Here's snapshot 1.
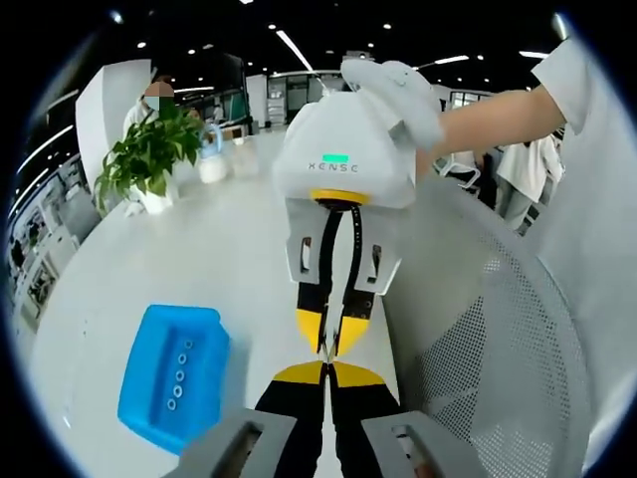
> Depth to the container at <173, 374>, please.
18.2 cm
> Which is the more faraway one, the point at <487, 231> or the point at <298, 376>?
the point at <487, 231>
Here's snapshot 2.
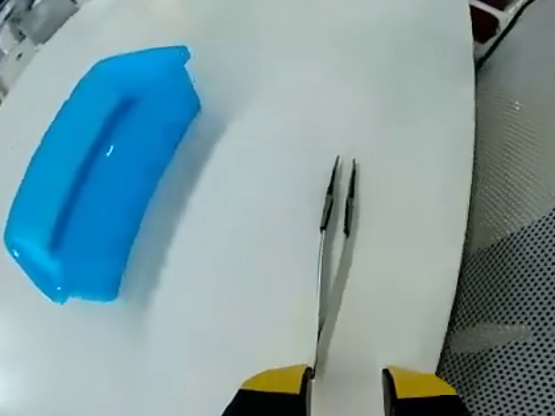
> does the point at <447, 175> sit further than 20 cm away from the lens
nope
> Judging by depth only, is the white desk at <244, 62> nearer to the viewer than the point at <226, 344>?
nope
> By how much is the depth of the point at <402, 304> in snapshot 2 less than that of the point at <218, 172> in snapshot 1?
45.8 cm
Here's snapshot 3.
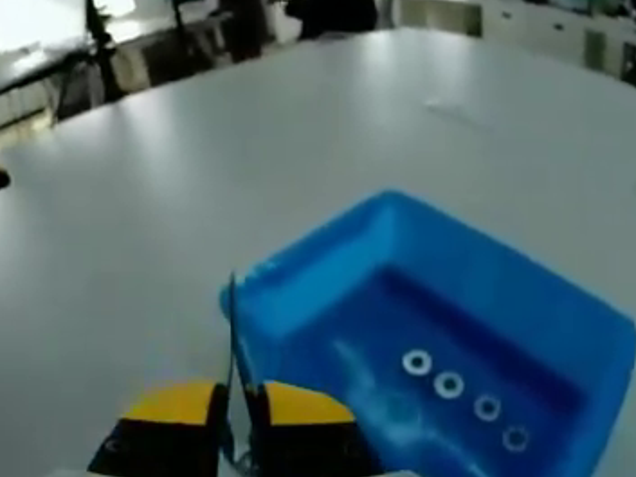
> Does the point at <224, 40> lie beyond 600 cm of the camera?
nope
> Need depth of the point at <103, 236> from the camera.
28.6 cm
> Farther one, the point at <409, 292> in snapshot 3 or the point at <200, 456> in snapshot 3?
the point at <409, 292> in snapshot 3
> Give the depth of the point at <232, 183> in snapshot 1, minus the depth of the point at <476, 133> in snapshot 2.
42.7 cm
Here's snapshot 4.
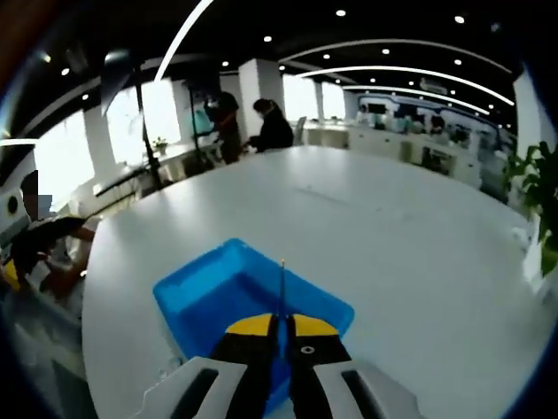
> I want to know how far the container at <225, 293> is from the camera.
21.0 cm
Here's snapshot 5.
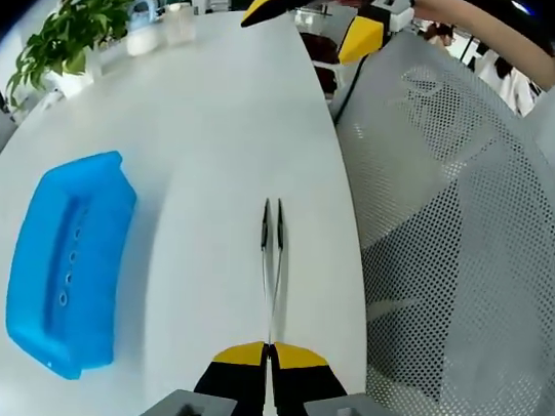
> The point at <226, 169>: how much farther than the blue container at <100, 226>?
8.3 cm
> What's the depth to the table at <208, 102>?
25.9 cm
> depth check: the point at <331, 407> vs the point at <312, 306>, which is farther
the point at <312, 306>
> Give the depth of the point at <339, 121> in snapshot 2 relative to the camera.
17.8 cm
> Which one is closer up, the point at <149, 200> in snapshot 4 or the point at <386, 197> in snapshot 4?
the point at <386, 197> in snapshot 4
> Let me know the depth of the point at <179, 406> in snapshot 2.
12.7 cm
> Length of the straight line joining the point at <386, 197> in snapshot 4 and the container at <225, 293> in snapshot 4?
42.3 cm
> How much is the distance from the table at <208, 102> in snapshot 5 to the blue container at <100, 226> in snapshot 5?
21.4 cm
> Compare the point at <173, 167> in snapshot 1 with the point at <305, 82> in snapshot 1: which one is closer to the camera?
the point at <173, 167> in snapshot 1
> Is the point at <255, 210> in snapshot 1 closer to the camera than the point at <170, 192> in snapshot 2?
nope
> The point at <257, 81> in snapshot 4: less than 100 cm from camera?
nope
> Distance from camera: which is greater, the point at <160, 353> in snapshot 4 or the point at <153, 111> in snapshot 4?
the point at <153, 111> in snapshot 4
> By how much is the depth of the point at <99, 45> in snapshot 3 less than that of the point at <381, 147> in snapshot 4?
147.1 cm
